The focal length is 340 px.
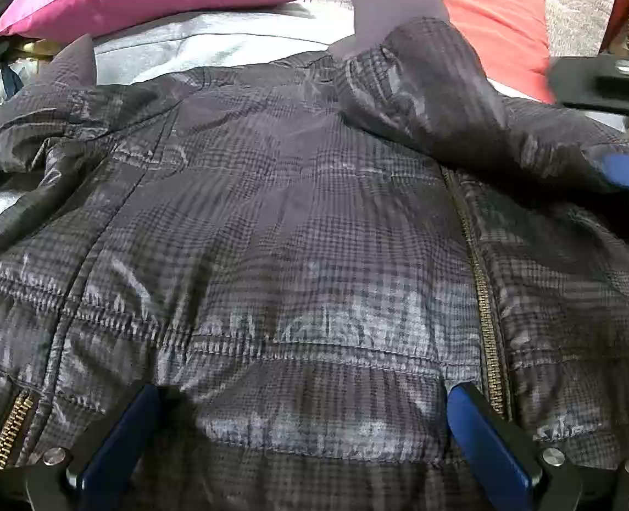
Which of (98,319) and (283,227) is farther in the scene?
(283,227)

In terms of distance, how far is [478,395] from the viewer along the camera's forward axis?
8.1cm

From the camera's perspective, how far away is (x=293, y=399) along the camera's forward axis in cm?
8.4

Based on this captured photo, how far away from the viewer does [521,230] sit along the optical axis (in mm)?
141

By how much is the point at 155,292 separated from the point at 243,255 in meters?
0.033

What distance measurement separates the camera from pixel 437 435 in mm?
81

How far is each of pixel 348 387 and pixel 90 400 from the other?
77mm

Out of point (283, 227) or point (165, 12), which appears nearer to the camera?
point (283, 227)

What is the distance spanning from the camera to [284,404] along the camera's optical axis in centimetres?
8.3

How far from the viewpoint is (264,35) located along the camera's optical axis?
0.319 m

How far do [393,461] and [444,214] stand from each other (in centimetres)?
10.6

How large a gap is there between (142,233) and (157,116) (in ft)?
0.391

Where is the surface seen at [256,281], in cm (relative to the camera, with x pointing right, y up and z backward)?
(-1.9, -0.8, -10.9)

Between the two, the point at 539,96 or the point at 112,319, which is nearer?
the point at 112,319

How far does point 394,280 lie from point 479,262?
4.0cm

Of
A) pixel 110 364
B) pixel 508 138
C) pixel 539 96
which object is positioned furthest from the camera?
pixel 539 96

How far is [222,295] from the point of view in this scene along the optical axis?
0.105m

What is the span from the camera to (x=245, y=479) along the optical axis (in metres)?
0.071

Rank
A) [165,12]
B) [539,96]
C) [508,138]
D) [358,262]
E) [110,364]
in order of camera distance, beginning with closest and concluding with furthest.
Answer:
[110,364]
[358,262]
[508,138]
[165,12]
[539,96]

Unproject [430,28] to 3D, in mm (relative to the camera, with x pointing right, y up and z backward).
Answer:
(70, 138, -160)

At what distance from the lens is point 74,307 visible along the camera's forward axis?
0.311 feet

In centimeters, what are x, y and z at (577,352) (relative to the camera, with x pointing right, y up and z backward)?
(10.1, -3.4, -9.6)

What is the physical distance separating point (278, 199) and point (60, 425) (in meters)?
0.120
